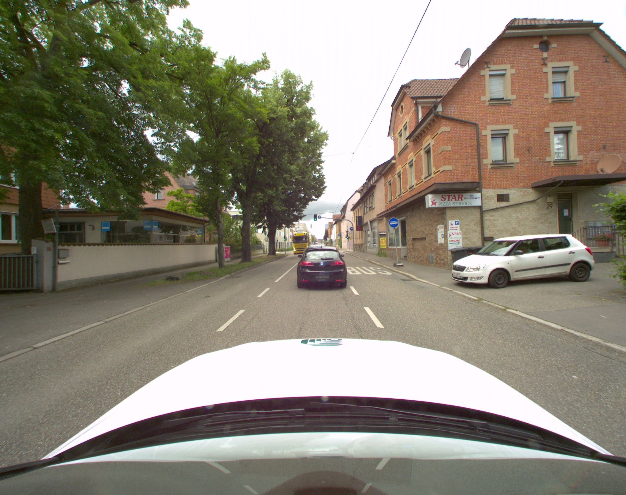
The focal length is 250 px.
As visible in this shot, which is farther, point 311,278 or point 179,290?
point 179,290

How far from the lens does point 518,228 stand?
465 inches

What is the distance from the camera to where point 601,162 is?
11.5m

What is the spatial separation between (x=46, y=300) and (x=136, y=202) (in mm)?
4659

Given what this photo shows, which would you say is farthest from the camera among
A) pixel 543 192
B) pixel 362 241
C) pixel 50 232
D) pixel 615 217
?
pixel 362 241

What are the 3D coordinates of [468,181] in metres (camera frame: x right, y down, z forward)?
(6.95, -2.91, 11.14)

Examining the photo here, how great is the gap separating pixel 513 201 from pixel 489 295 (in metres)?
7.83

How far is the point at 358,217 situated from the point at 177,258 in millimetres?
23445

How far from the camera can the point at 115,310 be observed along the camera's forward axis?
6.72 meters

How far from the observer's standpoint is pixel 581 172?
11.8 meters

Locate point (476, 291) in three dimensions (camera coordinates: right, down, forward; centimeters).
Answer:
(481, 126, 736)

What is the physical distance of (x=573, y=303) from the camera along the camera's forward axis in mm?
5410

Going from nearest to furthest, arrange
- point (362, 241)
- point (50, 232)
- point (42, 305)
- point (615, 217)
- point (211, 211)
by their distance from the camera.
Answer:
point (615, 217), point (42, 305), point (50, 232), point (211, 211), point (362, 241)

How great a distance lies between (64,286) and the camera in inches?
392

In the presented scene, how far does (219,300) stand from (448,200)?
10.7 m

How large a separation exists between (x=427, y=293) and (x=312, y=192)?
23.7 meters

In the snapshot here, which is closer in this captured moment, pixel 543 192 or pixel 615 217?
pixel 615 217

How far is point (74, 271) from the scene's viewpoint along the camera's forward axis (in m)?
10.4

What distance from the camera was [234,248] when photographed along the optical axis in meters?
30.2

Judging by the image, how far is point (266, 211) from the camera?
99.6 feet

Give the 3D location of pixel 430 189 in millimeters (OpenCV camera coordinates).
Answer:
(5525, -2700, 11688)

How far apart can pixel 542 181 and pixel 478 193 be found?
273 centimetres

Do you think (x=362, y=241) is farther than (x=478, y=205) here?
Yes
